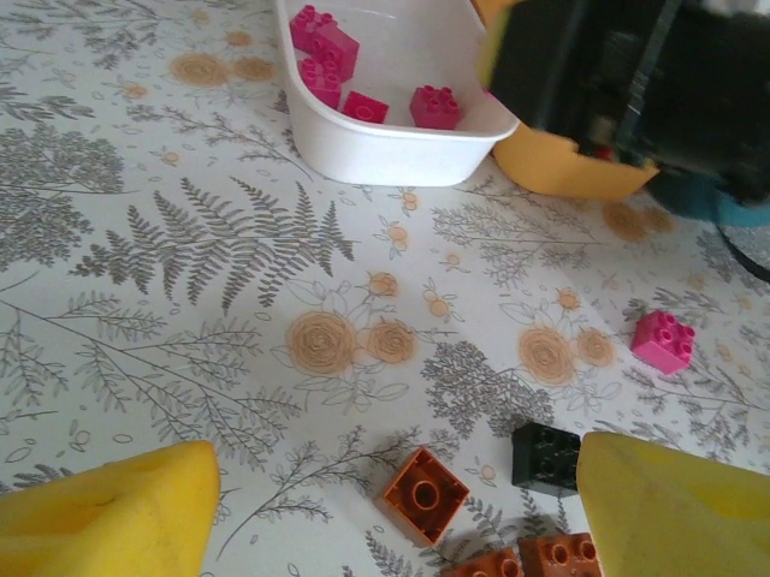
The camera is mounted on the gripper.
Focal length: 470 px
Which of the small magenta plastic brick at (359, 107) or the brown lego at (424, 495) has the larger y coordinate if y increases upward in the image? The small magenta plastic brick.
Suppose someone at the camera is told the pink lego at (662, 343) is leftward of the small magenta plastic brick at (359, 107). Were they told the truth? No.
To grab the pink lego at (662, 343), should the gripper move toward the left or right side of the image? Right.
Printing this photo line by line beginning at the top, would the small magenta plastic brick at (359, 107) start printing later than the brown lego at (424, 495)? No.
